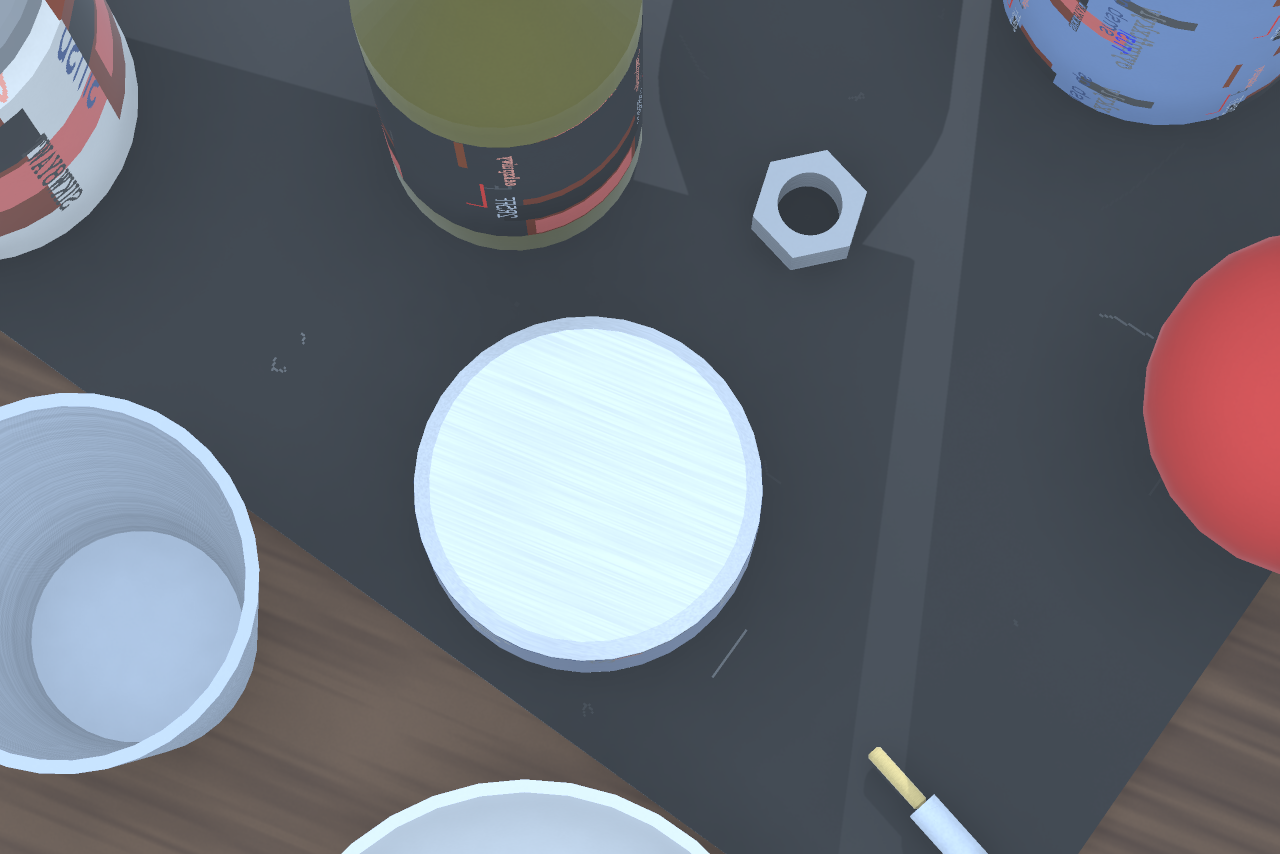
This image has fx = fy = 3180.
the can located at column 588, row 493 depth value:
77 cm
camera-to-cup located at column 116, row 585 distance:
80 cm
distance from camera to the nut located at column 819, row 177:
81 cm
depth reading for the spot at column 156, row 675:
80 cm
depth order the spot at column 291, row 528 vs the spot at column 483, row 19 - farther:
The spot at column 291, row 528
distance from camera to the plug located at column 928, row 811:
78 cm
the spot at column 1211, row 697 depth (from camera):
80 cm
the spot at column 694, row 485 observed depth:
77 cm
